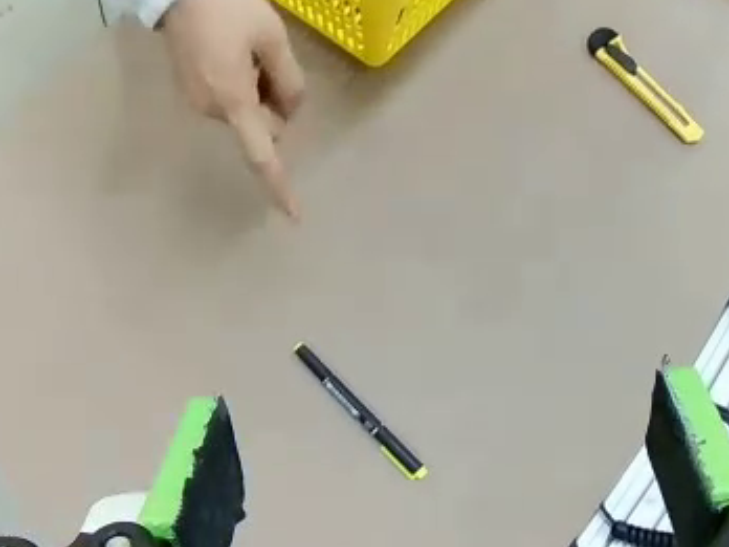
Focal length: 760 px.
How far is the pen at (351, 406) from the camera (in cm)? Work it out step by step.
Real size ~ 13.1 cm
Edge pixels: (296, 349), (420, 477)
Size in pixels = sqrt((420 - 296)**2 + (477 - 349)**2) = 178 px
Distance from the camera = focal length * real size / size in pixels = 760 * 13.1 / 178 = 55.9 cm
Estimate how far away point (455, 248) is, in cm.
60.5
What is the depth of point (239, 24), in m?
0.481
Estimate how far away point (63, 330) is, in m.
0.549
